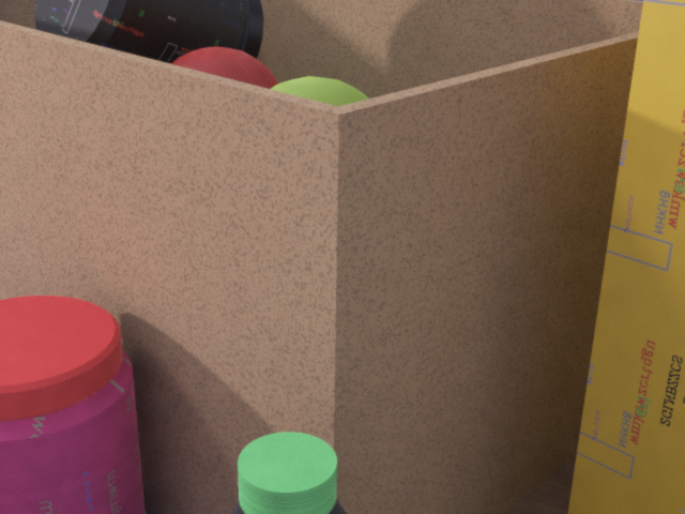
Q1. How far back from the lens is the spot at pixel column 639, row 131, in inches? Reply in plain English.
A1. The distance between the lens and the spot at pixel column 639, row 131 is 12.4 in.

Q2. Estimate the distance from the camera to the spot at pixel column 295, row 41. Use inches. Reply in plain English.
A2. The depth of the spot at pixel column 295, row 41 is 27.1 in.

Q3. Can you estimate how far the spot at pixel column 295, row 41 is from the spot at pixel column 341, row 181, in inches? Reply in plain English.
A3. In the real scene, the spot at pixel column 341, row 181 and the spot at pixel column 295, row 41 are separated by 17.1 in, point to point.

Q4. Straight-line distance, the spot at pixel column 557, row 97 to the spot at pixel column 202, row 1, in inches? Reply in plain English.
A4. The 3D distance between the spot at pixel column 557, row 97 and the spot at pixel column 202, row 1 comes to 8.8 in.

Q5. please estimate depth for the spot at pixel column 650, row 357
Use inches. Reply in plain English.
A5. Seen from the camera, the spot at pixel column 650, row 357 lies at a depth of 13.2 in.

